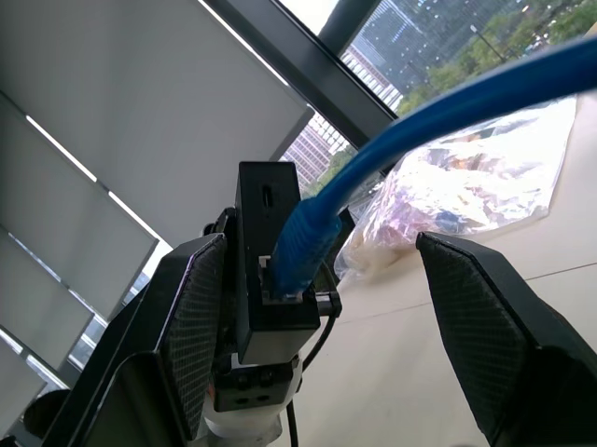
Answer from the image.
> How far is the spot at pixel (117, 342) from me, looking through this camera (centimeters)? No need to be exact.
Roughly 6 centimeters.
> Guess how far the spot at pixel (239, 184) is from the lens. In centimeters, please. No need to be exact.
Roughly 13 centimeters from the viewpoint.
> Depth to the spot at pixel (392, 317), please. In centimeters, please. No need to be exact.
That's 43 centimeters.
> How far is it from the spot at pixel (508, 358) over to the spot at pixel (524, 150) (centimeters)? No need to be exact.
Roughly 43 centimeters.
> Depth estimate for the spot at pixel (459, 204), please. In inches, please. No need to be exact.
About 17 inches from the camera.
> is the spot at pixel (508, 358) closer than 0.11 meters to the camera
Yes
